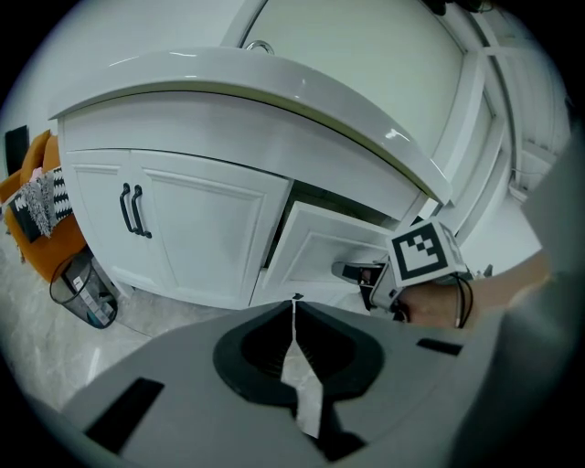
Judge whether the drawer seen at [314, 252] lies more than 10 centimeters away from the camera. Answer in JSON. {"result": true}
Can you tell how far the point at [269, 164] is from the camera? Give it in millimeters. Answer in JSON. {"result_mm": 190}
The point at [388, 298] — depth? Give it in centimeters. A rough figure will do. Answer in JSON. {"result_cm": 13}
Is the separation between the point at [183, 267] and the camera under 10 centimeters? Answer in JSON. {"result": false}
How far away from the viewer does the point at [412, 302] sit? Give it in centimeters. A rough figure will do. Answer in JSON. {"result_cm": 12}
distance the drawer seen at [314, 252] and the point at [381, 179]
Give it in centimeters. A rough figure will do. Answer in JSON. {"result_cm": 18}
